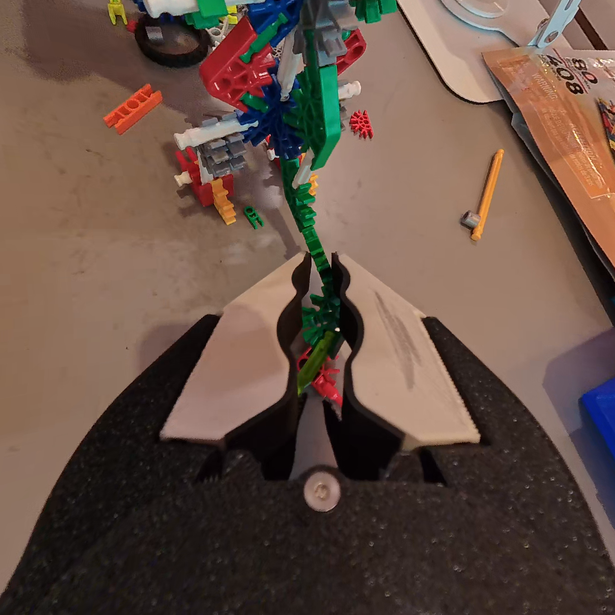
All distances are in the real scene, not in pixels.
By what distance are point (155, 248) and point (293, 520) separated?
0.165m

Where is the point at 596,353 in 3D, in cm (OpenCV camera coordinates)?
(19.6, 3.0, 20.6)

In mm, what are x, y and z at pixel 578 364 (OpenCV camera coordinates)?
(179, 37, 201)

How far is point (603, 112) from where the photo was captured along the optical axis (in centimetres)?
25.6

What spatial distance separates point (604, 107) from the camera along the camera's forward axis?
260 millimetres

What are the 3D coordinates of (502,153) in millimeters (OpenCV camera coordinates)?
(151, -120, 230)

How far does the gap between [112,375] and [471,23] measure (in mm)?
390

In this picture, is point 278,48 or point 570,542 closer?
point 570,542

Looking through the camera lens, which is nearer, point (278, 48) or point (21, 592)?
point (21, 592)

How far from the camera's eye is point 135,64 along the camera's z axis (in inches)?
8.04

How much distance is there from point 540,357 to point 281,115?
20.9 centimetres

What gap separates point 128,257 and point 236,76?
116mm

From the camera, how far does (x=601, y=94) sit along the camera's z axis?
0.863 feet

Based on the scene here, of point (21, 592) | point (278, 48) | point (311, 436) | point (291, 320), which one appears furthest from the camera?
point (278, 48)

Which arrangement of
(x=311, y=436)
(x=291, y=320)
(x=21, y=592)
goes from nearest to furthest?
(x=21, y=592) < (x=291, y=320) < (x=311, y=436)

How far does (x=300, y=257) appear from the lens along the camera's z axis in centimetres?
12.5

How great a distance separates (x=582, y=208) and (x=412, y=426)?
254mm

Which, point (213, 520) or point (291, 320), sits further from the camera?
point (291, 320)

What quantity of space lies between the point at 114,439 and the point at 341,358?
12.6 cm

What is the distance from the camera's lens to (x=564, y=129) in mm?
231

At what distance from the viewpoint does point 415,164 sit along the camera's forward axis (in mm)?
222

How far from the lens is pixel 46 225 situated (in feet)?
0.562

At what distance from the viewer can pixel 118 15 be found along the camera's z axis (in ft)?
0.691
